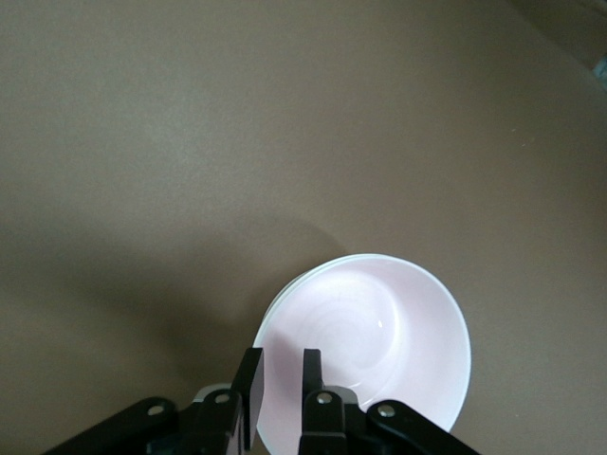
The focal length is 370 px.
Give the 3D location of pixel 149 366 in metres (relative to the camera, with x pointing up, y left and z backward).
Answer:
(-0.074, 0.086, -0.200)

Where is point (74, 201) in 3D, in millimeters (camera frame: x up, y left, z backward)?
(16, 119, -187)

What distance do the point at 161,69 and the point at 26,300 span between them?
13.8cm

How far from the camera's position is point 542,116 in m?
0.26

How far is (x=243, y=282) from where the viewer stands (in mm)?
211

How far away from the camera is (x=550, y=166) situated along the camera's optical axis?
0.27m

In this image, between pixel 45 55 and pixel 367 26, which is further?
pixel 367 26

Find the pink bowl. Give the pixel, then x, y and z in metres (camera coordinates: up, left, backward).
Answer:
(379, 352), at (-0.069, -0.042, -0.211)

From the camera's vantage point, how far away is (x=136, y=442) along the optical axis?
9.8 centimetres

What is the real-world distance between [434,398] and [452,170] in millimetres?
143

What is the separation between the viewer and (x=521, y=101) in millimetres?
258

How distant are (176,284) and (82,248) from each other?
5.1 cm

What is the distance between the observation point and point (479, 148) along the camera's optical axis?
0.25 metres

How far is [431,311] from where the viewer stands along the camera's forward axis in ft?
0.64

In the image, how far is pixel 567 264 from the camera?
27.5 cm

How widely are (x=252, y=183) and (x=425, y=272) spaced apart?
10.6 cm

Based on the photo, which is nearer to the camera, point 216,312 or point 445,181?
point 216,312
